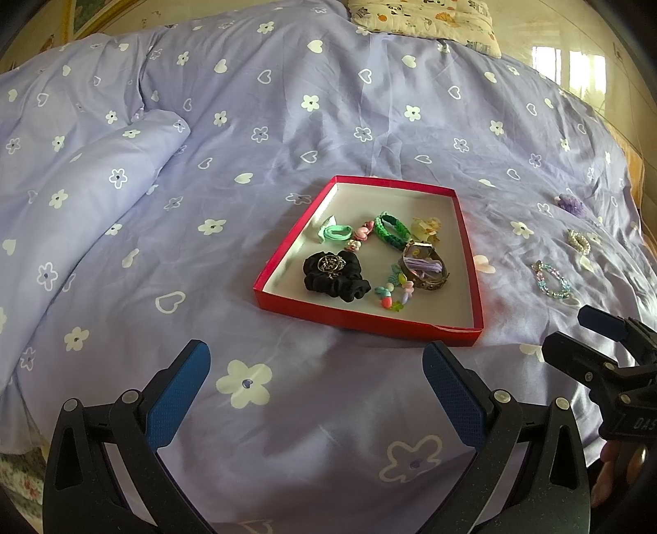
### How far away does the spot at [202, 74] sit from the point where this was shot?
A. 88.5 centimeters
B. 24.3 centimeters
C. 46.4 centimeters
C.

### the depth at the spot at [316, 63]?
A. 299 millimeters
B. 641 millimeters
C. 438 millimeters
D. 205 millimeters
C.

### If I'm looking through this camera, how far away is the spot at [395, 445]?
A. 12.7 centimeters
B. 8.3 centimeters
A.

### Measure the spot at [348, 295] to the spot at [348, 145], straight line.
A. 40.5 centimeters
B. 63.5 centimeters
A.

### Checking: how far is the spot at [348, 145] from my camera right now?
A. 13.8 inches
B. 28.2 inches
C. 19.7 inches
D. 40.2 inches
C.

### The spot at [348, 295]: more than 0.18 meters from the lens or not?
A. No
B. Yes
B.

